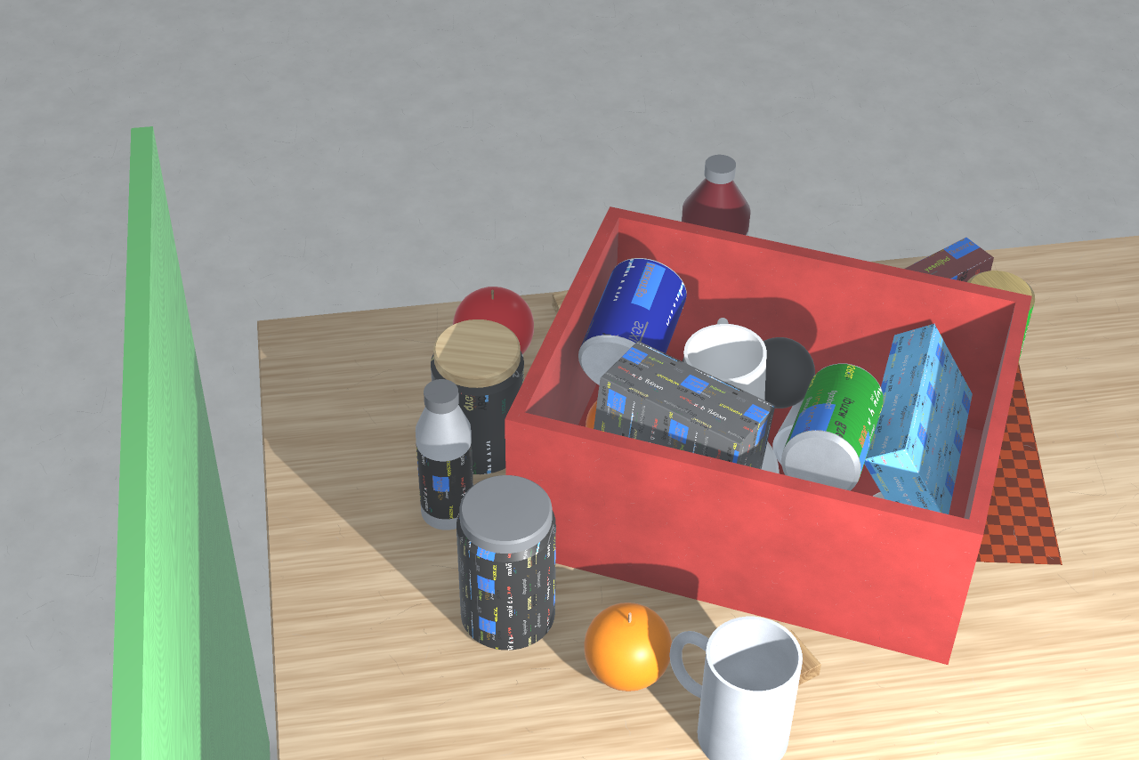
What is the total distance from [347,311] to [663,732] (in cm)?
161.7

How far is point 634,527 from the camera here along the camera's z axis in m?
1.50

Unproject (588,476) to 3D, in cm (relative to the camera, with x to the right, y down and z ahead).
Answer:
(1.6, 8.2, 147.9)

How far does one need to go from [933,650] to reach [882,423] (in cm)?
19.9

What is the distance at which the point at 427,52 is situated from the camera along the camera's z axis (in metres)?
3.50

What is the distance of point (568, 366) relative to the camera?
1591mm

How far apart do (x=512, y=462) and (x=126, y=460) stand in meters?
0.34

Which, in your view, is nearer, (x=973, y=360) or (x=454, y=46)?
(x=973, y=360)

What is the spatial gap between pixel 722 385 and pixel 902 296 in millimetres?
227

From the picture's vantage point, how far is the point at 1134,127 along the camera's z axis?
3342mm

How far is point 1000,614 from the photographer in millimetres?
1537

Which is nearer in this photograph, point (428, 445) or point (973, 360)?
point (428, 445)

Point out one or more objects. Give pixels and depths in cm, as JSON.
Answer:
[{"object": "bottle", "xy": [443, 455], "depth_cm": 152.9}]

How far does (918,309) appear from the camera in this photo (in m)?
1.62

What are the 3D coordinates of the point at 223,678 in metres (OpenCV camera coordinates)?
(-0.350, 0.302, 1.770)

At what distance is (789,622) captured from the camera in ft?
5.00

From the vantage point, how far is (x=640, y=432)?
59.05 inches
